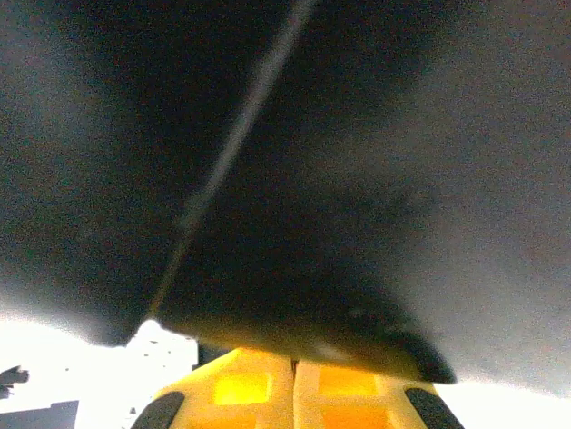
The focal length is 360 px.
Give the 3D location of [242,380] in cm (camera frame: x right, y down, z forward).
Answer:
(-0.9, 3.4, 7.3)

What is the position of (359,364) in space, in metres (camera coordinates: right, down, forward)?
(0.014, 0.028, 0.066)

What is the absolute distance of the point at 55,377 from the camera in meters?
0.38

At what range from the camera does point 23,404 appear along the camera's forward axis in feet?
1.23

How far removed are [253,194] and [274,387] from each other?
0.131 ft

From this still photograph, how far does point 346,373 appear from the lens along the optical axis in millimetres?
73

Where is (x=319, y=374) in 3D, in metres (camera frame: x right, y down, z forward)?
(0.007, 0.032, 0.071)

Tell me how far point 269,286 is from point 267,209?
0.01 meters

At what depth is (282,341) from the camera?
61mm

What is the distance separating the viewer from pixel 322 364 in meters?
0.07

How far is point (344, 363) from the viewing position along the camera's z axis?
66 millimetres

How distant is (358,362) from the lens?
0.07 metres

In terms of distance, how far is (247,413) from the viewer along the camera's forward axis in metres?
0.06

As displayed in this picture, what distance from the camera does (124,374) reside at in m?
0.42

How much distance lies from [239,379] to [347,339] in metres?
0.03
